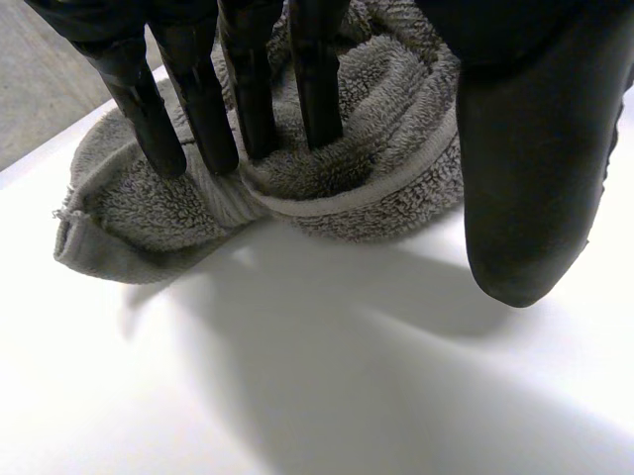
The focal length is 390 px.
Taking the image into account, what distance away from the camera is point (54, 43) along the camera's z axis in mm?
600

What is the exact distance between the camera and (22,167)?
0.565 metres

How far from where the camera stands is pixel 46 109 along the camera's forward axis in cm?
61.2

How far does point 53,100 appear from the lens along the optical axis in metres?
0.616

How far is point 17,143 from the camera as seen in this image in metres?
0.597
